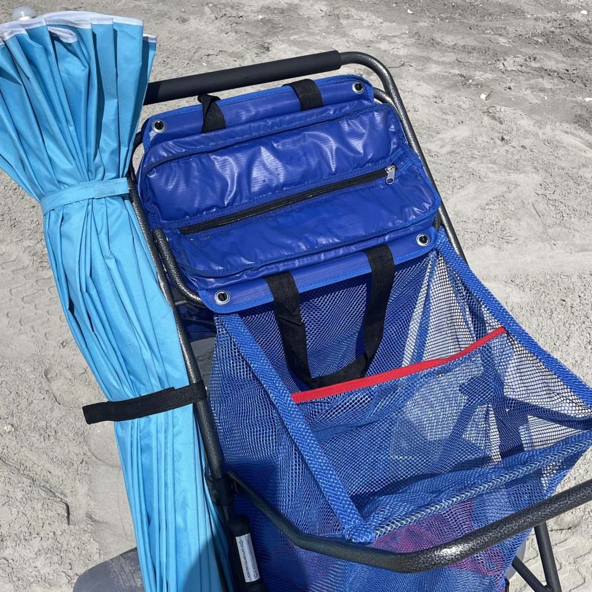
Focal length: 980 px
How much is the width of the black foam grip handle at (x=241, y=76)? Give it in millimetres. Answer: 25 mm
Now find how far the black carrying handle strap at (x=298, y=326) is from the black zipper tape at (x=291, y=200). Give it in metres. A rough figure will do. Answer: 0.17 m
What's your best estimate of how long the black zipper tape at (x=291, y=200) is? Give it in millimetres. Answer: 305 mm
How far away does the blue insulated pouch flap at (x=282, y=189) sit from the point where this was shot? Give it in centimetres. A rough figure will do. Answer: 134 cm
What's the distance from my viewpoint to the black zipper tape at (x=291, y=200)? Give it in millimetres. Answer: 1335 mm
